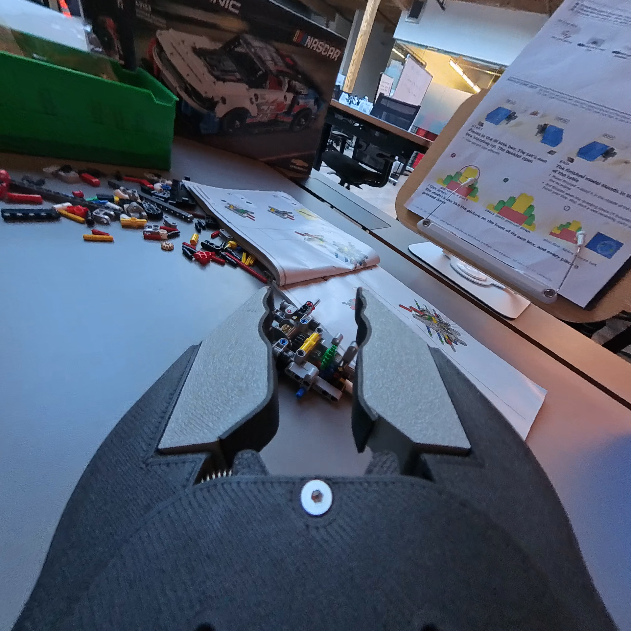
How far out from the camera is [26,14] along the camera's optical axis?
38.3 centimetres

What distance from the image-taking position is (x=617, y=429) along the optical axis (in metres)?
0.303

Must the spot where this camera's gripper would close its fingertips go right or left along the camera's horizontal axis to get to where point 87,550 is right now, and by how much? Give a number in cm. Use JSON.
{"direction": "left", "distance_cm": 3.9}

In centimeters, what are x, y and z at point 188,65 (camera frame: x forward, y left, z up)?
(52.0, 25.0, 49.0)

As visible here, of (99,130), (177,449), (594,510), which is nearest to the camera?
(177,449)

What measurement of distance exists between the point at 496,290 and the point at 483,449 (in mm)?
538

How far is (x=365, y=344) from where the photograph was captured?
3.69 inches

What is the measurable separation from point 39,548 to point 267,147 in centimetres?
73.0

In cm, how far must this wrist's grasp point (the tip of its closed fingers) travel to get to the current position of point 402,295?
24.6

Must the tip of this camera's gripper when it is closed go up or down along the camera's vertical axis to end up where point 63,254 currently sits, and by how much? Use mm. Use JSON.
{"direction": "up", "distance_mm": 40}

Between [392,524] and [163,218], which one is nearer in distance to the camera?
[392,524]

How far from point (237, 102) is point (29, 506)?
2.338 feet

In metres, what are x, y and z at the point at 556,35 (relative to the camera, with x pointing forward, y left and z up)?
(0.392, -0.358, 0.416)

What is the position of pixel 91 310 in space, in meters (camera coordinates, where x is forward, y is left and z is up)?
(0.204, 0.173, 0.004)

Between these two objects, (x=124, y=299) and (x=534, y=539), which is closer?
(x=534, y=539)

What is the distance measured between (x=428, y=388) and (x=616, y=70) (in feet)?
1.938

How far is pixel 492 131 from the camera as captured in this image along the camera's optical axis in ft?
1.314

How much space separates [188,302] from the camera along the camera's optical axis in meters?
0.242

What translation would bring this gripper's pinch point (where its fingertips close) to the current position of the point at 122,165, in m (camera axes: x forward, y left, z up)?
(0.245, 0.289, 0.212)

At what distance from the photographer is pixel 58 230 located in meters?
0.257

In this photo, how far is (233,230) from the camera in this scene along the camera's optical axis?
0.328 m

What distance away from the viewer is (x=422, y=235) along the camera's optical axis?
17.03 inches

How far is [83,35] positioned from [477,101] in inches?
24.78

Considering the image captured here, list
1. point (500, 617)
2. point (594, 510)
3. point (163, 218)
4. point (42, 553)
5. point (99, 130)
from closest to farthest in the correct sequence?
point (500, 617) < point (42, 553) < point (594, 510) < point (163, 218) < point (99, 130)

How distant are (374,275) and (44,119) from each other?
455 millimetres

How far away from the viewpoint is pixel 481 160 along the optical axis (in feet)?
1.326

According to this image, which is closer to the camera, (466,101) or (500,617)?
(500,617)
